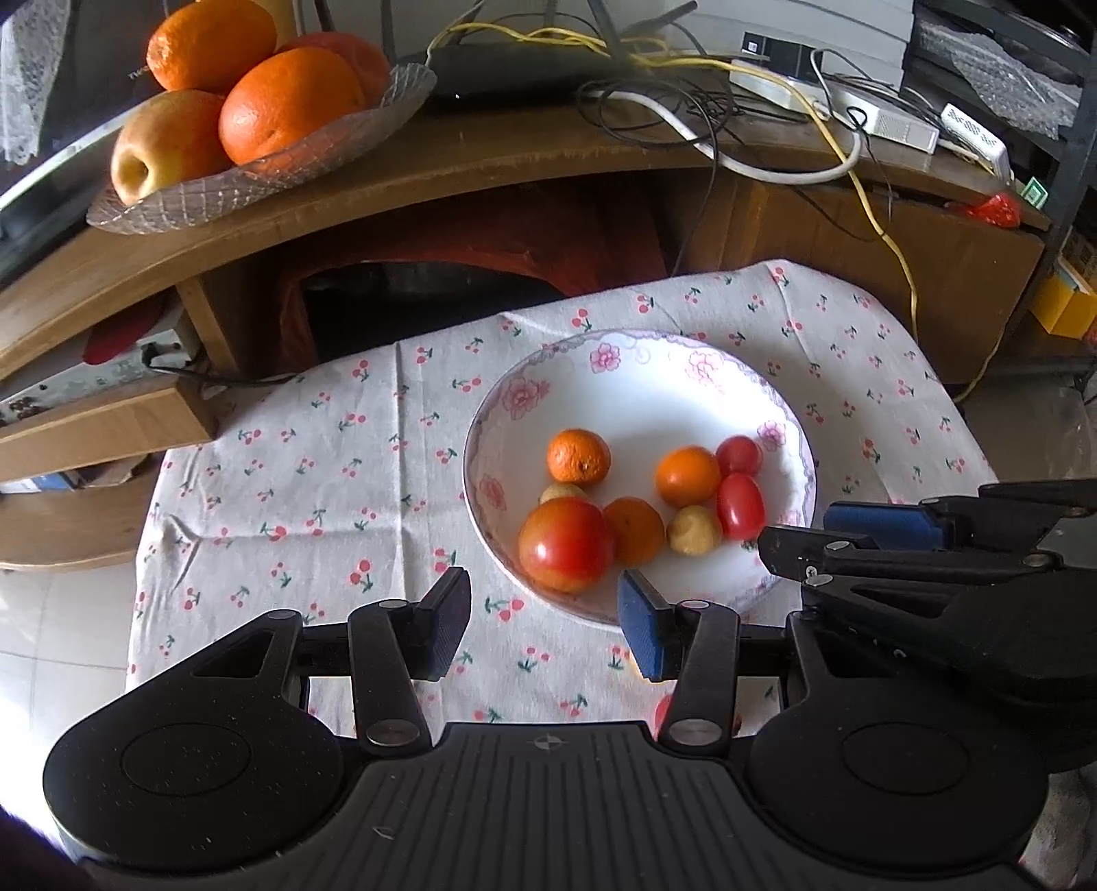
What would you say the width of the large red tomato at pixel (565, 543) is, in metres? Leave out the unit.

0.04

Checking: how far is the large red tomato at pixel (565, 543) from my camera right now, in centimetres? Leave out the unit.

21

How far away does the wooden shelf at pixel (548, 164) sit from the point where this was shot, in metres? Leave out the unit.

0.27

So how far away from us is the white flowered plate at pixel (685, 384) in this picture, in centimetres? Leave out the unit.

31

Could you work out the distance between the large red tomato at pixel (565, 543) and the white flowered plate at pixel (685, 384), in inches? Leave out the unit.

6

